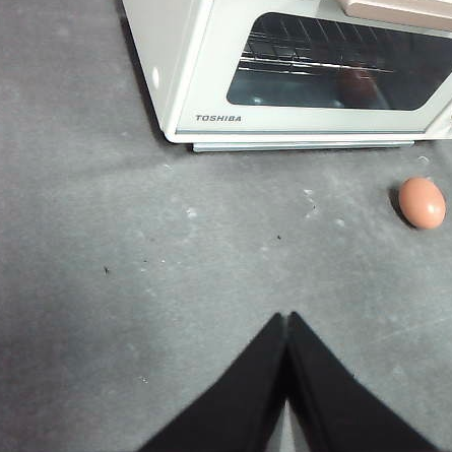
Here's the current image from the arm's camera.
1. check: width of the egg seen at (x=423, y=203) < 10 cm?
yes
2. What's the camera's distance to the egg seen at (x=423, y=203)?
47.6 cm
